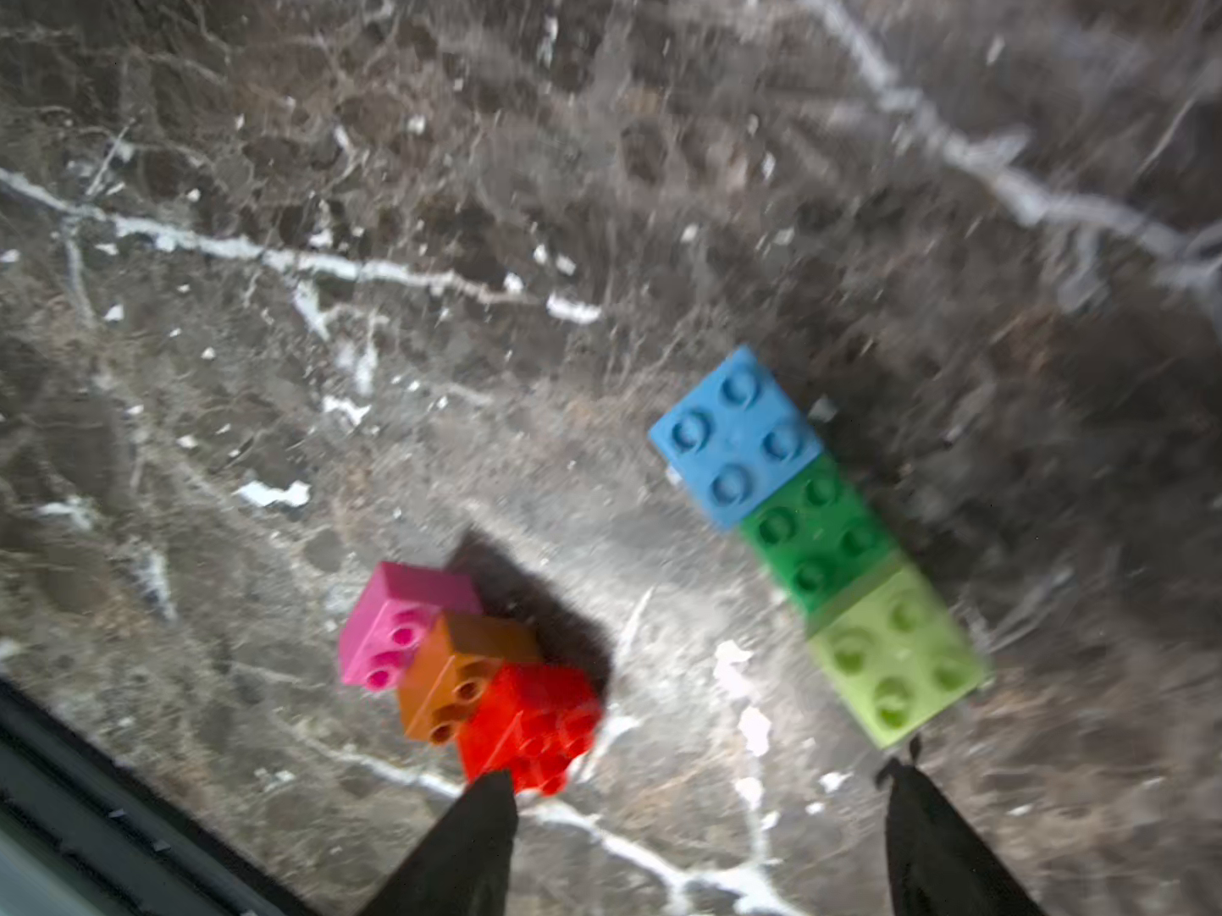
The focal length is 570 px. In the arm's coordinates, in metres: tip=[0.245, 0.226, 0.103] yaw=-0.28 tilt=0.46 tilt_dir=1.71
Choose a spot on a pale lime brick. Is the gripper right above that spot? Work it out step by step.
Pale lime brick: pixel (898, 654)
Going straight down, the gripper lands at: (750, 624)
Offset right in the picture ≈ 0.040 m
Offset up in the picture ≈ 0.007 m (as if seen from straight overhead; perspective puts the point's pixel below the landing spot)
Picture right, in the arm's axes = (cos(yaw), sin(yaw)) = (cos(-0.28), sin(-0.28)) = (0.961, -0.276)
Picture up, in the arm's axes = (-sin(yaw), cos(yaw)) = (0.276, 0.961)
Move = offset right * picture right + offset up * picture up = 0.040 * (0.961, -0.276) + 0.007 * (0.276, 0.961) = (0.040, -0.004) m
New position = tip + move = (0.245, 0.226) + (0.040, -0.004) = (0.285, 0.222) m
Distance to move = sqrt(0.040^2 + (-0.004)^2) = 0.040 m
Lined up (within 0.02 m)? 0.040 >= 0.02, so no
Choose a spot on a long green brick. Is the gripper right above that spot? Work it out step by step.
Long green brick: pixel (814, 532)
Going straight down, the gripper lands at: (750, 624)
Offset right in the picture ≈ 0.019 m
Offset up in the picture ≈ 0.031 m
Picture right, in the arm's axes = (cos(yaw), sin(yaw)) = (cos(-0.28), sin(-0.28)) = (0.961, -0.276)
Picture up, in the arm's axes = (-sin(yaw), cos(yaw)) = (0.276, 0.961)
Move = offset right * picture right + offset up * picture up = 0.019 * (0.961, -0.276) + 0.031 * (0.276, 0.961) = (0.027, 0.025) m
New position = tip + move = (0.245, 0.226) + (0.027, 0.025) = (0.272, 0.251) m
Distance to move = sqrt(0.027^2 + 0.025^2) = 0.037 m
Lined up (within 0.02 m)? 0.037 >= 0.02, so no
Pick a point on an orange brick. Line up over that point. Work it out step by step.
Orange brick: pixel (458, 681)
Going straight down, the gripper lands at: (750, 624)
Offset right in the picture ≈ -0.081 m
Offset up in the picture ≈ -0.010 m
Picture right, in the arm's axes = (cos(yaw), sin(yaw)) = (cos(-0.28), sin(-0.28)) = (0.961, -0.276)
Picture up, in the arm's axes = (-sin(yaw), cos(yaw)) = (0.276, 0.961)
Move = offset right * picture right + offset up * picture up = -0.081 * (0.961, -0.276) + (-0.010) * (0.276, 0.961) = (-0.081, 0.013) m
New position = tip + move = (0.245, 0.226) + (-0.081, 0.013) = (0.164, 0.239) m
Distance to move = sqrt((-0.081)^2 + 0.013^2) = 0.082 m
Already lined up (within 0.02 m)? 0.082 >= 0.02, so no
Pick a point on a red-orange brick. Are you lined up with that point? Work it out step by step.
Red-orange brick: pixel (532, 724)
Going straight down, the gripper lands at: (750, 624)
Offset right in the picture ≈ -0.061 m
Offset up in the picture ≈ -0.023 m
Picture right, in the arm's axes = (cos(yaw), sin(yaw)) = (cos(-0.28), sin(-0.28)) = (0.961, -0.276)
Picture up, in the arm's axes = (-sin(yaw), cos(yaw)) = (0.276, 0.961)
Move = offset right * picture right + offset up * picture up = -0.061 * (0.961, -0.276) + (-0.023) * (0.276, 0.961) = (-0.065, -0.005) m
New position = tip + move = (0.245, 0.226) + (-0.065, -0.005) = (0.180, 0.221) m
Distance to move = sqrt((-0.065)^2 + (-0.005)^2) = 0.065 m
Lined up (within 0.02 m)? 0.065 >= 0.02, so no
